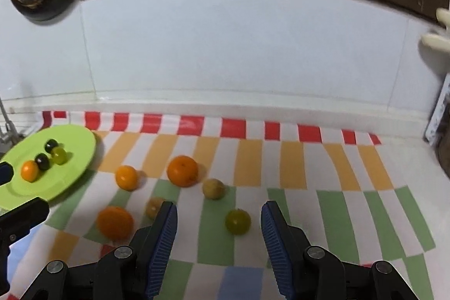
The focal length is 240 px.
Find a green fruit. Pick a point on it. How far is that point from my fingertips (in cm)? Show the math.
Where the fingertips would meet: at (221, 208), depth ≈ 12.9 cm
Green fruit: at (238, 222), depth ≈ 24.0 cm
Forward = object depth - fingertip depth = 24.0 - 12.9 = 11.1 cm
Right of the fingertips ≈ 1.9 cm
Down from the fingertips ≈ 4.7 cm
Distance = √(forward² + right² + down²) = √(11.1² + 1.9² + 4.7²) = 12.2 cm
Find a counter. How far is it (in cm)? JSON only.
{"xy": [409, 171], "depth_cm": 31.5}
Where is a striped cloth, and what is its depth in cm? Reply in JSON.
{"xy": [293, 163], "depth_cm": 34.4}
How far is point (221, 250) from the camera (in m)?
0.231
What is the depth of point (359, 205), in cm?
27.1
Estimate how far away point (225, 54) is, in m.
0.373
